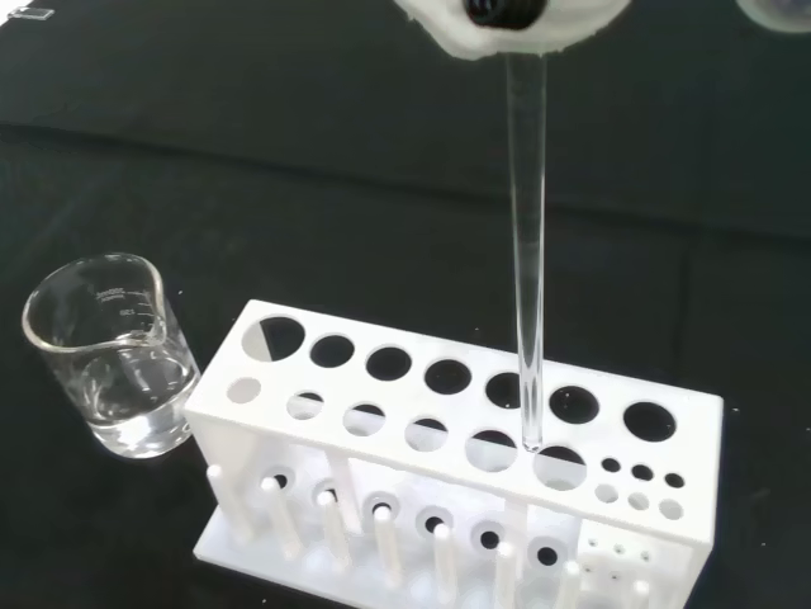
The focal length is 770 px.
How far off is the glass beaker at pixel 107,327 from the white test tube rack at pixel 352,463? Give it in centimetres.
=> I get 15.9 centimeters.
